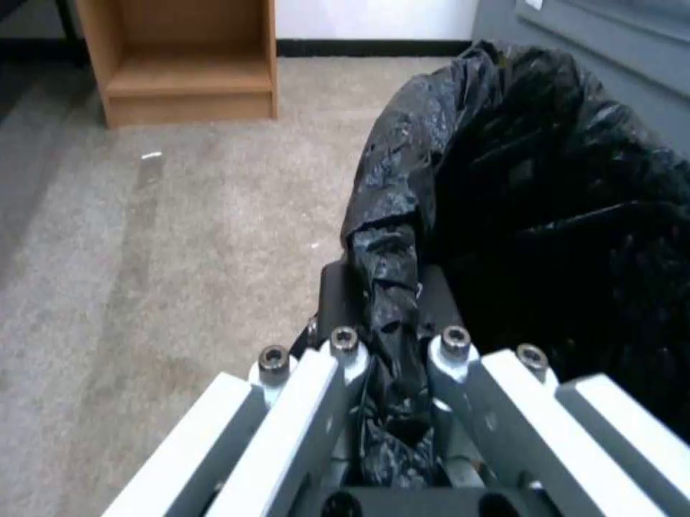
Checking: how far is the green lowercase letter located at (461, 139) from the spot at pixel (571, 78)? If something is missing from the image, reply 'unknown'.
unknown
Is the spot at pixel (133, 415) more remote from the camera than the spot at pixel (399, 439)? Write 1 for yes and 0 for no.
1
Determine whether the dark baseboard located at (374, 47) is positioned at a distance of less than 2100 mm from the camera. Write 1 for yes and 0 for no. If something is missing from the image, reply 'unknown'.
1
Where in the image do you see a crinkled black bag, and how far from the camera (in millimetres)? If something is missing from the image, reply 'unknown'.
(391, 236), 108 mm
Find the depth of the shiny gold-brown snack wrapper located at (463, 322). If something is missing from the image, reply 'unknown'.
unknown
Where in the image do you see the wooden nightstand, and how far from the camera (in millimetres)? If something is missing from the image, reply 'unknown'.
(187, 65), 901 mm
